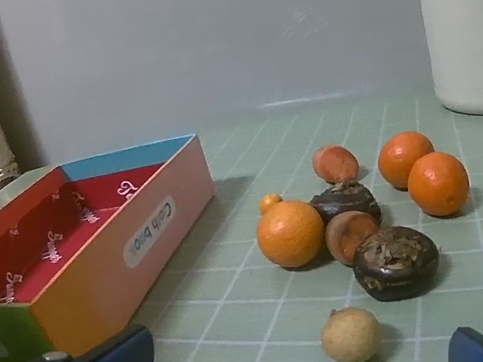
(1) Which side of the image centre is crowded by the box at pixel (87, 206), left or right?
Solution: Left.
(2) To touch the small orange fruit at pixel (438, 178), would the camera have to travel farther than the small round tan fruit at pixel (349, 336) is from it?
Solution: Yes.
(3) Measured horizontally, which side edge of the photo is a shorter distance from the small round tan fruit at pixel (349, 336): left or right?
Solution: Right.
(4) Held up as a printed transparency and seen from its printed side, which side of the small orange fruit at pixel (438, 178) would the small round tan fruit at pixel (349, 336) be on, right or left?
Solution: Left.
(5) If the photo were rotated 180 degrees, which side would the small orange fruit at pixel (438, 178) end up on, left or right?
Solution: Left.
(6) Which half of a mirrored copy of this photo contains the part of the box at pixel (87, 206), right or left?
Solution: Right.
